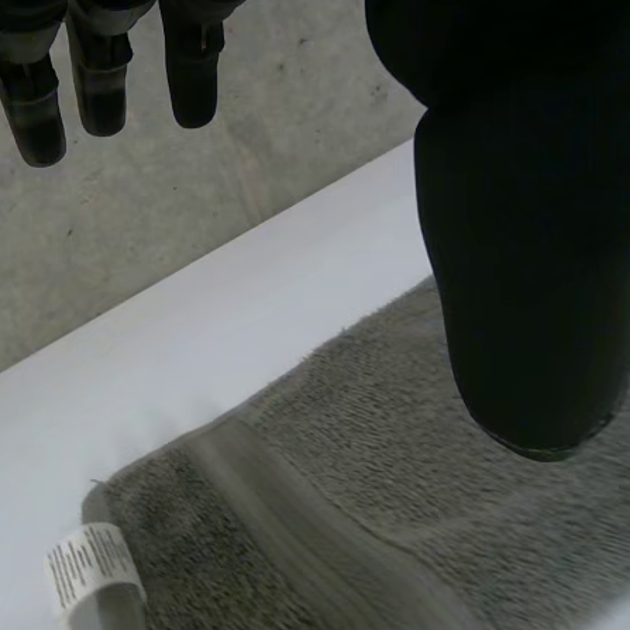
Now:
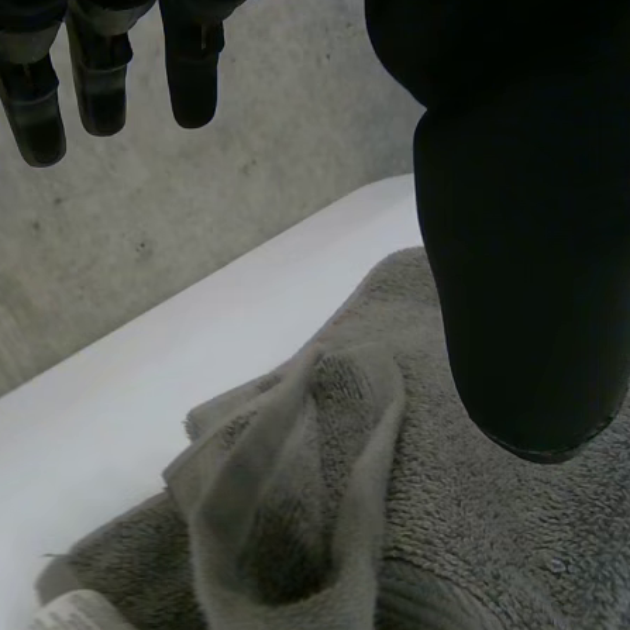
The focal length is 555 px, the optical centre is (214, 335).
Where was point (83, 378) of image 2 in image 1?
[327, 215]
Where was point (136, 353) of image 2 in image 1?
[376, 193]
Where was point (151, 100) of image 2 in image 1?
out of view
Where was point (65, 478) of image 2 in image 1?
[342, 286]
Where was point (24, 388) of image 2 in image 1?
[265, 225]
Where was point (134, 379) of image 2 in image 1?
[383, 214]
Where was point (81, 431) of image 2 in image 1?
[343, 254]
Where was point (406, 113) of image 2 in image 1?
out of view
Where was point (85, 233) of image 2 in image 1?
[325, 75]
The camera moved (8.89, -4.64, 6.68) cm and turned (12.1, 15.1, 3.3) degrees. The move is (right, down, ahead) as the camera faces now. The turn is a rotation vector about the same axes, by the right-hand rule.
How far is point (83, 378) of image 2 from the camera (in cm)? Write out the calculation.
In image 1: (327, 215)
Lens distortion: small
With the camera's turn undone = (327, 215) rotated by (-12.1, -15.1, -3.3) degrees = (174, 334)
Parallax in x = 174 - 83 = 91 px
Pixels from centre = 174 - 214 = -40 px
Depth = (focal length * move right - pixels from centre * move ahead) / parallax = (555 * 8.89 - (-40) * 6.68) / 91 = (4933.95 - (-267.2)) / 91 = 5201.15 / 91 = 57.2 cm
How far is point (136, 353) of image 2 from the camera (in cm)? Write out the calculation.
In image 1: (376, 193)
Lens distortion: small
With the camera's turn undone = (376, 193) rotated by (-12.1, -15.1, -3.3) degrees = (218, 312)
Parallax in x = 218 - 136 = 82 px
Pixels from centre = 218 - 214 = 4 px
Depth = (focal length * move right - pixels from centre * move ahead) / parallax = (555 * 8.89 - 4 * 6.68) / 82 = (4933.95 - 26.72) / 82 = 4907.23 / 82 = 59.8 cm
